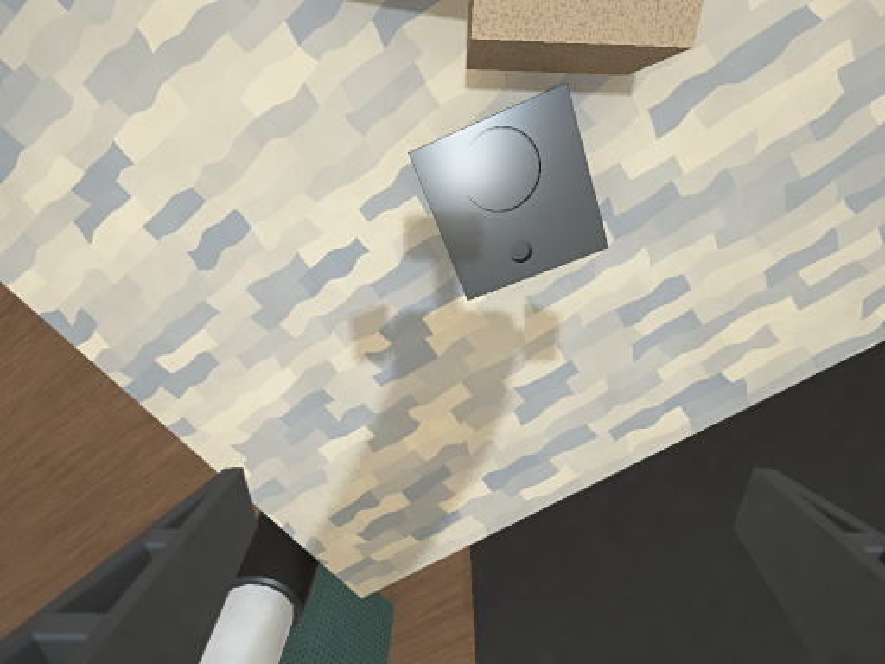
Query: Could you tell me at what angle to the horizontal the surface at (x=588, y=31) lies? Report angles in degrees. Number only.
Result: 0
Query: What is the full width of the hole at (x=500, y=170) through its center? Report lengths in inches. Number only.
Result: 2
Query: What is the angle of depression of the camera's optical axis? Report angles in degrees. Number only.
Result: 67
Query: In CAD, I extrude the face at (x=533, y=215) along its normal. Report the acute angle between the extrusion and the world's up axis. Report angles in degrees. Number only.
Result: 0
